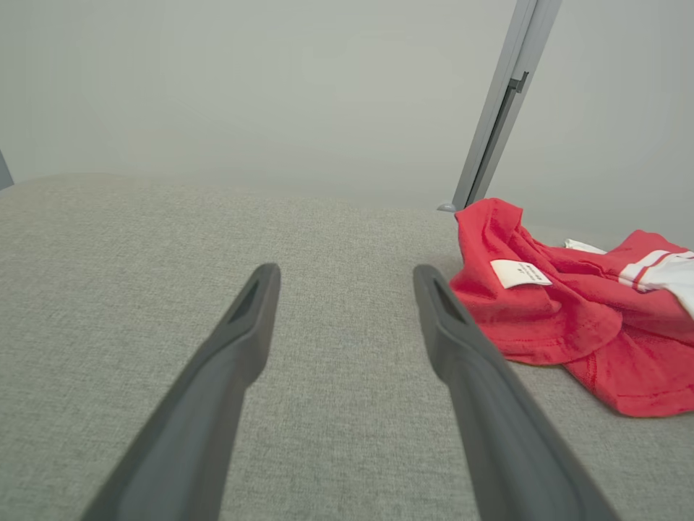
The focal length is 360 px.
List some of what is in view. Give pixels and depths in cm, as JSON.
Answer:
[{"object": "garment", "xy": [590, 333], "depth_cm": 22.1}]

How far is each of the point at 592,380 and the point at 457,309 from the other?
0.641 feet

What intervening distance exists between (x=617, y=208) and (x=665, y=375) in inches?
24.12

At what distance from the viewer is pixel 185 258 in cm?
28.6

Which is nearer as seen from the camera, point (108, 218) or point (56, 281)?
point (56, 281)

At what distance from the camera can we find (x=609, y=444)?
0.636 ft

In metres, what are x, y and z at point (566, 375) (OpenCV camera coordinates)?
(0.146, 0.076, 0.228)

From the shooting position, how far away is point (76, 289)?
24.8 cm

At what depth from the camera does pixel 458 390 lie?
0.073 metres

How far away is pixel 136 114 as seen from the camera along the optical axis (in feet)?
2.154

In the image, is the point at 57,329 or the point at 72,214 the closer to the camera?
the point at 57,329

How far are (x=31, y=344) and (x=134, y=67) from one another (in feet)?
1.931

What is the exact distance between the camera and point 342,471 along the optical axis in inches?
6.78

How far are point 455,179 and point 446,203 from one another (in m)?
0.051

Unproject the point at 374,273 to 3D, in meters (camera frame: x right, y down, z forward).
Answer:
(0.023, 0.010, 0.295)

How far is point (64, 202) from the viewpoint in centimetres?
35.2

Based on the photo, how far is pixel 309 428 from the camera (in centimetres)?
18.6

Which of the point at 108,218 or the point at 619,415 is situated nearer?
the point at 619,415
